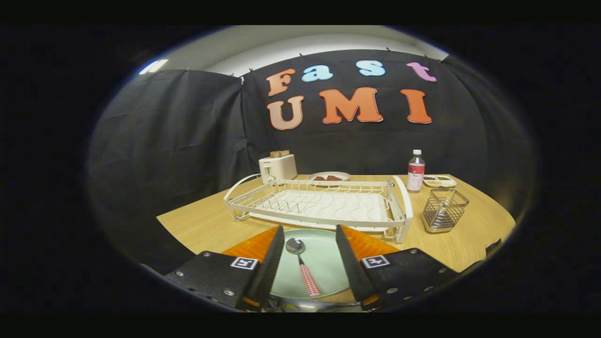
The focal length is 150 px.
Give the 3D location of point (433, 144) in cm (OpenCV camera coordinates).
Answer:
(72.5, -19.5, 61.6)

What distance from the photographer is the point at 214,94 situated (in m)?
0.831

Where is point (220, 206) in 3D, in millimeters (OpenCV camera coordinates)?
(-303, 130, 493)

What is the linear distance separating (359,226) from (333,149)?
684 millimetres

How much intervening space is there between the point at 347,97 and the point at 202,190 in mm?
1132

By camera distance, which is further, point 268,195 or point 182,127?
point 182,127

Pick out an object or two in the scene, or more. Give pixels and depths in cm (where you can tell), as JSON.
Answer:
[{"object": "spoon", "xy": [302, 268], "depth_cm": 18.7}, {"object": "plate", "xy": [324, 262], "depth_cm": 20.4}, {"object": "basket", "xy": [443, 209]}, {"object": "dish rack", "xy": [319, 206], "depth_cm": 44.7}]

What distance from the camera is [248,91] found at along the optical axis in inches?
39.42

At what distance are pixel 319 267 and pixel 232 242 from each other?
20.0 cm

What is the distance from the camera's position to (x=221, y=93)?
34.76 inches

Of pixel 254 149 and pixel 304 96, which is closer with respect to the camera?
pixel 304 96

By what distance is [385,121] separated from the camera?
0.709 m

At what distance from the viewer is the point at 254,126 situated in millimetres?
1042

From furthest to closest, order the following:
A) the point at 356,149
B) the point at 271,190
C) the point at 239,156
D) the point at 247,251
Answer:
the point at 239,156 > the point at 356,149 > the point at 271,190 > the point at 247,251

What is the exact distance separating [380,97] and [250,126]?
910 mm

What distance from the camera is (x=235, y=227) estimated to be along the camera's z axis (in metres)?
0.344

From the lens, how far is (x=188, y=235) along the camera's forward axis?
0.282m

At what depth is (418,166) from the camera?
1.392 ft
